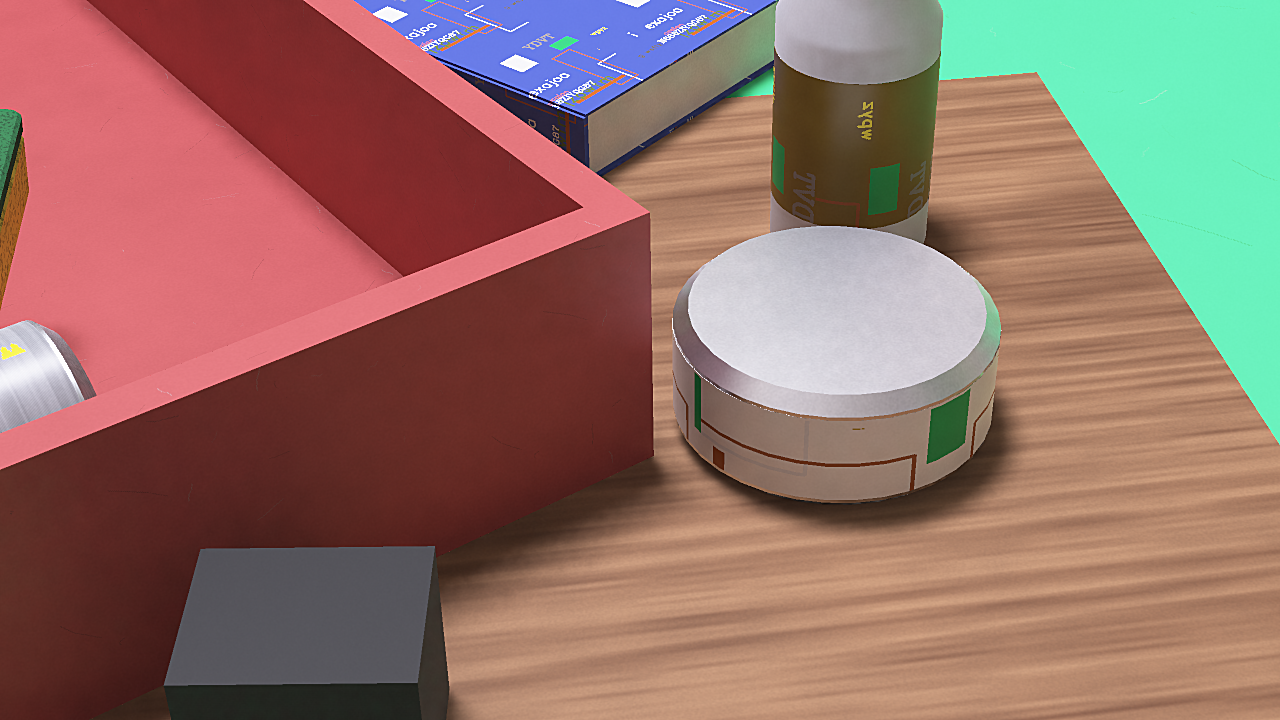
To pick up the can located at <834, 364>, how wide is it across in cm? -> 8.2
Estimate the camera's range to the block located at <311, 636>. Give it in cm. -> 40.6
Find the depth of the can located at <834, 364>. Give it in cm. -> 49.3
